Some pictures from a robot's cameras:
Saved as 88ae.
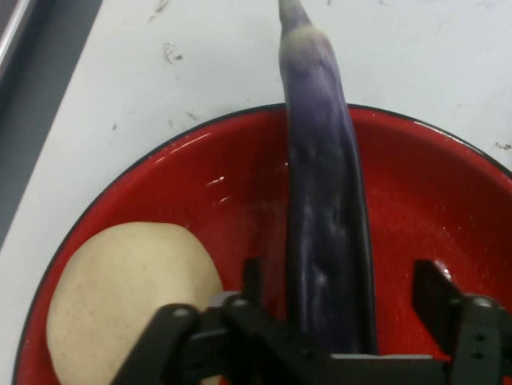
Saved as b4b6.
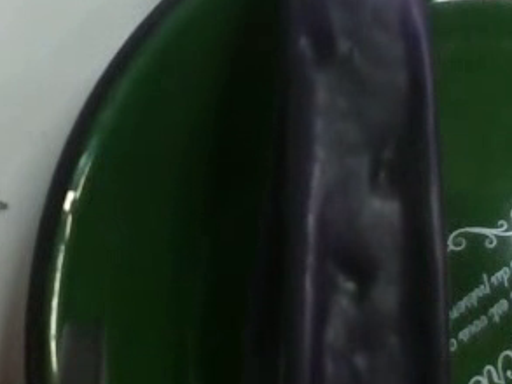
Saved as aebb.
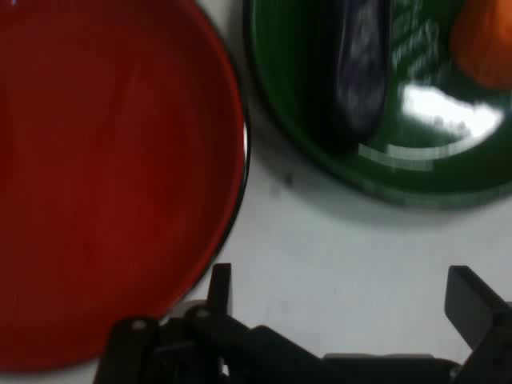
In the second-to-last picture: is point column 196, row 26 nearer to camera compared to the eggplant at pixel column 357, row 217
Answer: No
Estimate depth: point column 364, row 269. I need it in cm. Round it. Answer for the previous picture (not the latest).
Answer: 18
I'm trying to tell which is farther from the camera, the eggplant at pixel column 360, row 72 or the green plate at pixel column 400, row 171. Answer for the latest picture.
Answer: green plate
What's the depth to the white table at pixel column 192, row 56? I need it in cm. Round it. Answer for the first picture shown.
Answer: 29
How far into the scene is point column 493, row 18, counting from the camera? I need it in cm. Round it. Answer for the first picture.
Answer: 27
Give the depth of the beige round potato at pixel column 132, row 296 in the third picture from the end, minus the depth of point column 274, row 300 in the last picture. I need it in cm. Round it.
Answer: -11
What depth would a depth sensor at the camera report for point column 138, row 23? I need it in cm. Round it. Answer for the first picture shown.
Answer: 30
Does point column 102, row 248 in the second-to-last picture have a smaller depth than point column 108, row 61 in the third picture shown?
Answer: Yes
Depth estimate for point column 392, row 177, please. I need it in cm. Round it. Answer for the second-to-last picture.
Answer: 19
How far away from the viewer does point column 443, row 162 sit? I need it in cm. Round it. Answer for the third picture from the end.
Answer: 22
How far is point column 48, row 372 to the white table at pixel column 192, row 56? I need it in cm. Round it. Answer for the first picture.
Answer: 18
